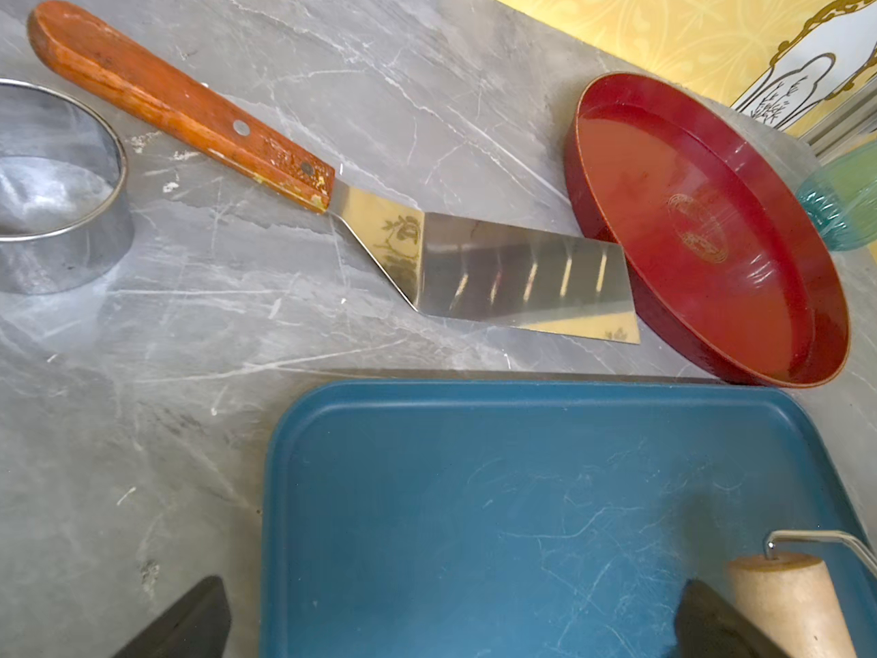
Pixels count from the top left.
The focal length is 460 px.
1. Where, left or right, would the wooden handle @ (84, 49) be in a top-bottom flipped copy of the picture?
Left.
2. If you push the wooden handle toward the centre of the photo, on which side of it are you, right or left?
Left.
